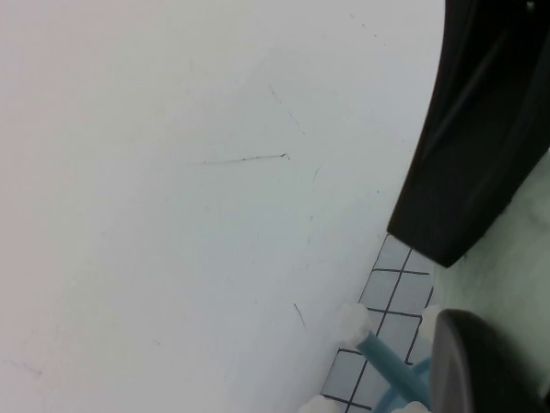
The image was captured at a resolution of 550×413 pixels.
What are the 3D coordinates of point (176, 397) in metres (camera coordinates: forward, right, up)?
(0.467, -0.082, -0.160)

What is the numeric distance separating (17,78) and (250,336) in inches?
11.72

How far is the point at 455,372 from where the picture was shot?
9.3cm

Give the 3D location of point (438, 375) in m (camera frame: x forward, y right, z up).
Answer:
(0.110, 0.032, -0.033)

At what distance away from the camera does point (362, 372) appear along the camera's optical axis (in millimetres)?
574

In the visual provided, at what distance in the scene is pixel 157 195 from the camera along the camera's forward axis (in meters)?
0.471

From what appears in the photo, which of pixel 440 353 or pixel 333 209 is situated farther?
pixel 333 209

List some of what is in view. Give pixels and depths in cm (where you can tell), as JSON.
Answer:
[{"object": "blue peg", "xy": [382, 356], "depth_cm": 42.4}, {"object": "cup", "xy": [518, 259]}]

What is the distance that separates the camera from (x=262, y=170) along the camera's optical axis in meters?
0.559

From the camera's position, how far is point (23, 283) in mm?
389

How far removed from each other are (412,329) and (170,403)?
25.5 centimetres

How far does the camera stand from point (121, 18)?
454 mm

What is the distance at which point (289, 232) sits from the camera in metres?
0.581

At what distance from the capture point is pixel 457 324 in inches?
4.08

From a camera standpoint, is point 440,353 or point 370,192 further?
point 370,192

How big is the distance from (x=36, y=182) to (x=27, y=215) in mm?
24

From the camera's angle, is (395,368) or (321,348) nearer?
(395,368)

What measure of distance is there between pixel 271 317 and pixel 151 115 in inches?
8.91
